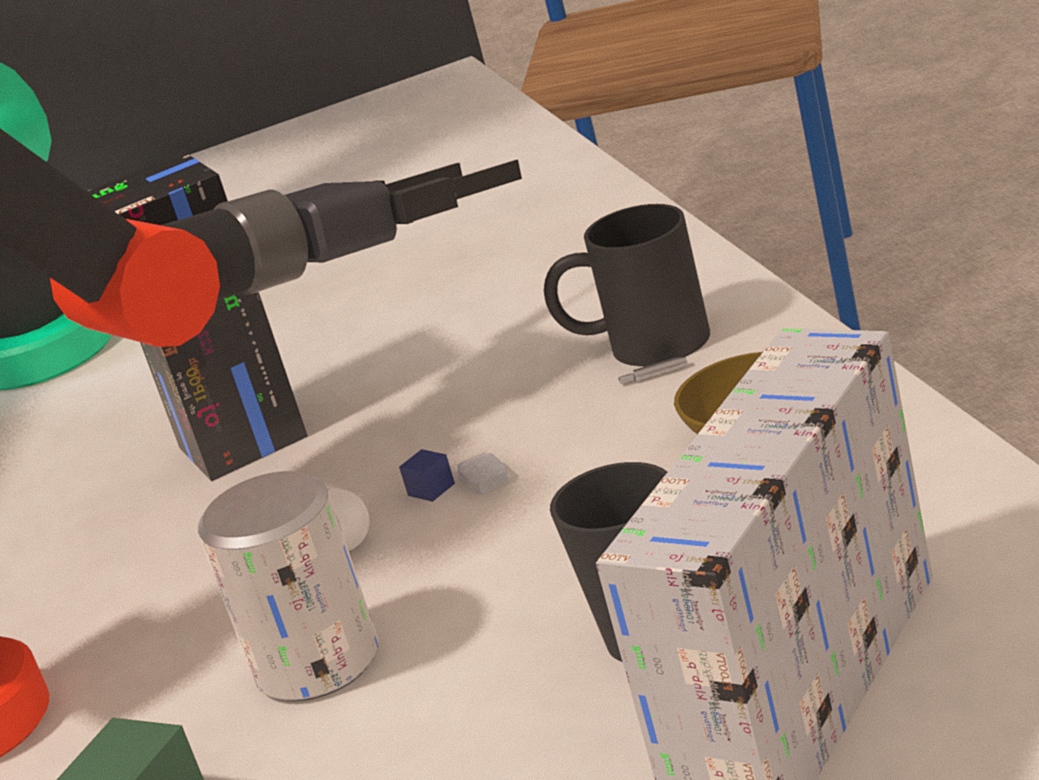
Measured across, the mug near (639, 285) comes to 0.11 m.
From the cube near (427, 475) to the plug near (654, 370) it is 0.18 m.
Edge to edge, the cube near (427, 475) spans 0.03 m.
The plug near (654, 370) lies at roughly 1.32 m from the camera.
